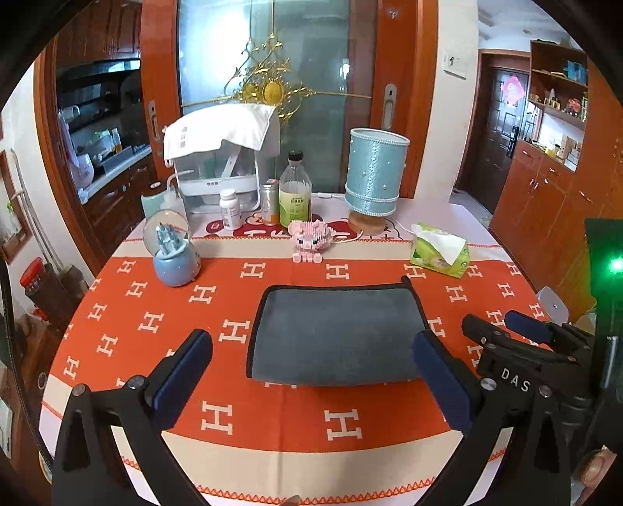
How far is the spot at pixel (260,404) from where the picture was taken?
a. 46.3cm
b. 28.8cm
b. 28.8cm
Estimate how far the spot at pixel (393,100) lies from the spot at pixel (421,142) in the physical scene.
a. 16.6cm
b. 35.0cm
a. 16.6cm
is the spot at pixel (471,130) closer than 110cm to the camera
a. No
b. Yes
a. No
